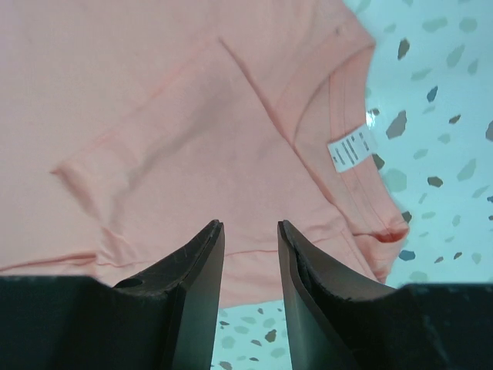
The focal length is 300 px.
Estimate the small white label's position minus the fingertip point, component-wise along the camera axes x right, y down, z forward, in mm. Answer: (79, -49, 92)
